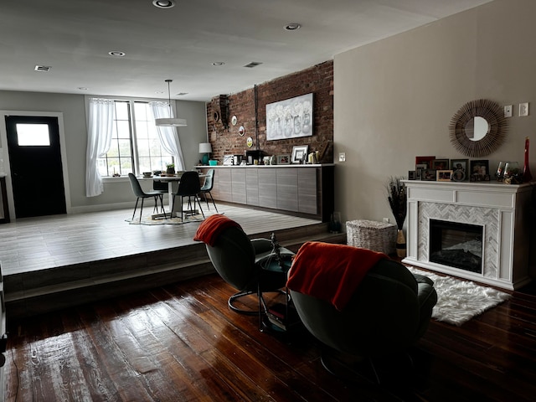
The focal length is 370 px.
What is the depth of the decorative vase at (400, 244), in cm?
485.2
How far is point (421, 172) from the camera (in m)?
4.375
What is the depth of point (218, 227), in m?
2.896
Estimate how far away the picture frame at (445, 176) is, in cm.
413.7
